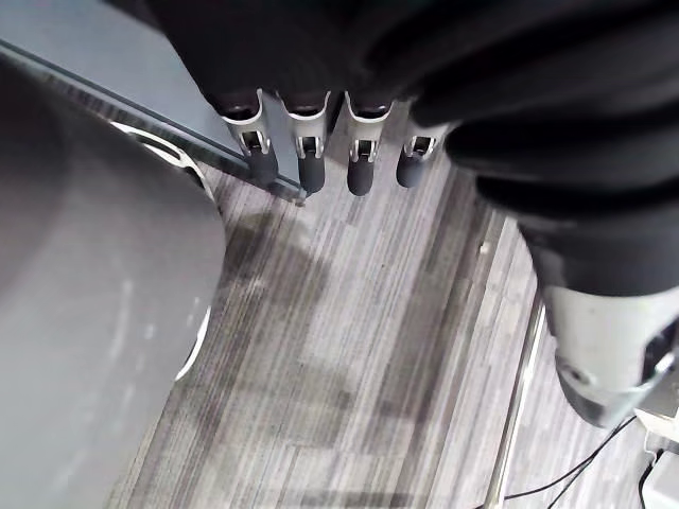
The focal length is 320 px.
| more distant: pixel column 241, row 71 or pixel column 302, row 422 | pixel column 302, row 422 |
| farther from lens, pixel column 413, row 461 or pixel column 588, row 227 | pixel column 413, row 461 |
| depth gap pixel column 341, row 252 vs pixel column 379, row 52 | 58.3 centimeters |
